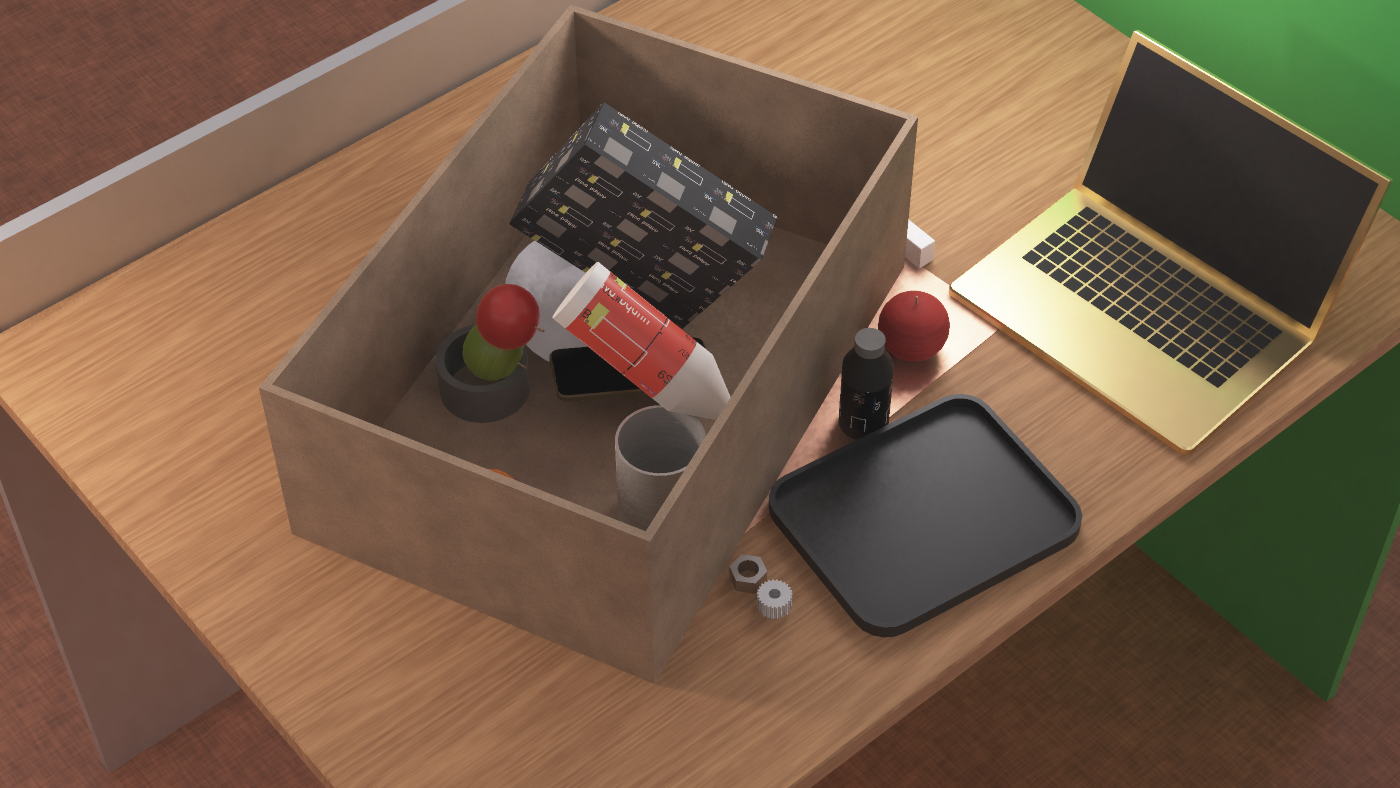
| the bottle near (866,385) camera depth | 2.27 m |
| the spot at (1250,459) z-depth | 2.98 m |
| the spot at (1203,70) z distance from camera | 2.41 m |
| 3D distance between the laptop near (1182,250) and the bottle near (866,385) | 0.44 m |
| the spot at (223,287) / the box near (644,216) distance | 0.51 m |
| the box near (644,216) depth | 2.27 m |
